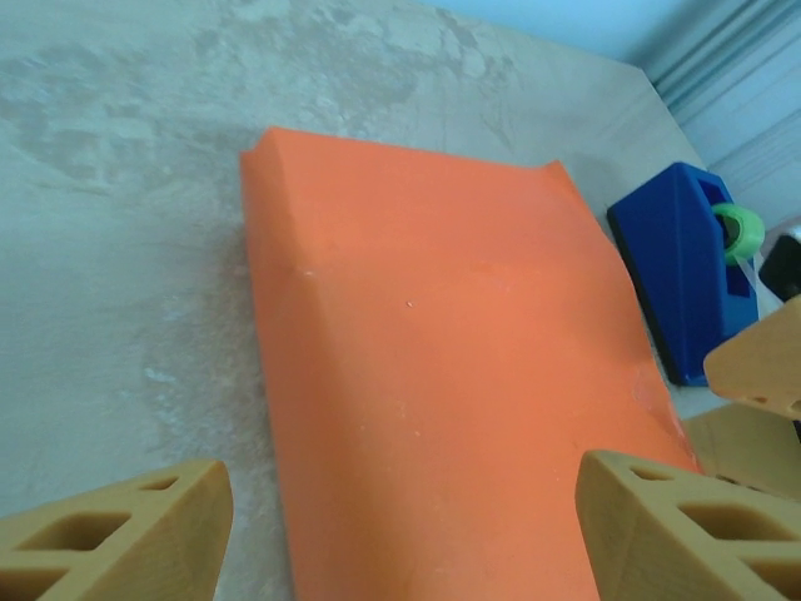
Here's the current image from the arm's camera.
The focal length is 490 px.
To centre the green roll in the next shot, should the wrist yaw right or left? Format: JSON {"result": "right"}
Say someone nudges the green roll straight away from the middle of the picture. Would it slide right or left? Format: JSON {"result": "right"}
